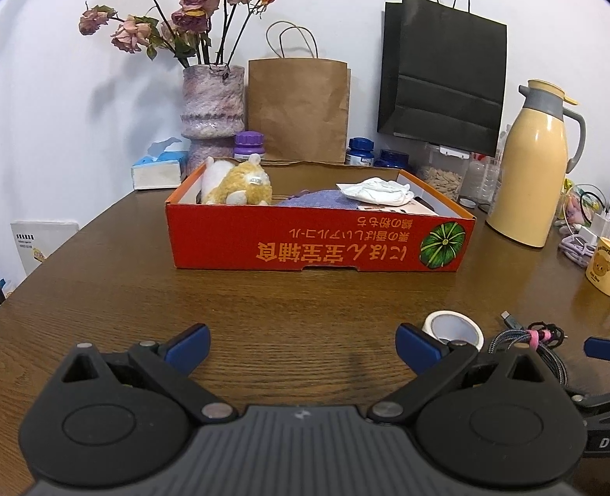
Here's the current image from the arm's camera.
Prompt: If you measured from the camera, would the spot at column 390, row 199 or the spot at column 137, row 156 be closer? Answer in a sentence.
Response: I'd say the spot at column 390, row 199.

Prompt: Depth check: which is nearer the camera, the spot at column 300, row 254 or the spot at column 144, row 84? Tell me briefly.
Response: The spot at column 300, row 254.

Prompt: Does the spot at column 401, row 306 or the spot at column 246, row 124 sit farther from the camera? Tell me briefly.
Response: Looks like the spot at column 246, row 124.

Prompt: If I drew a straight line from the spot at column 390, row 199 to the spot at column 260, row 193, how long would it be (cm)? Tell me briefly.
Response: ~15.1cm

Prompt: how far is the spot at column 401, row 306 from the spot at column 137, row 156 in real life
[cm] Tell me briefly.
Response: Roughly 69.2cm in a straight line.

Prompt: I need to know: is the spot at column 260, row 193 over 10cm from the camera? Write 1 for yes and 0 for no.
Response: 1

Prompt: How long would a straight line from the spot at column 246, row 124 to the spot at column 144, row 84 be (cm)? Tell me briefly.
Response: roughly 29.3cm

